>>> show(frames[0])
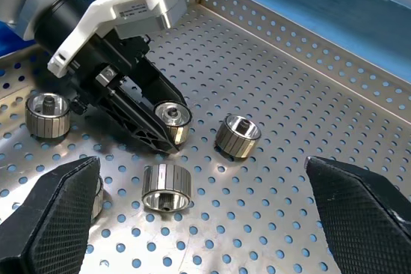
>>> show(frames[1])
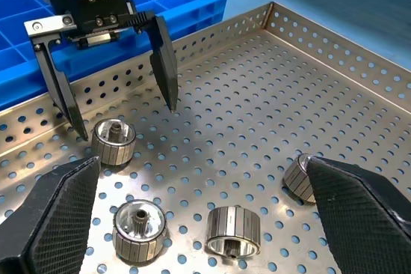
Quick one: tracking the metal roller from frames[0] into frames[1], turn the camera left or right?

Right

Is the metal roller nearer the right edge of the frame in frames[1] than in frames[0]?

Yes

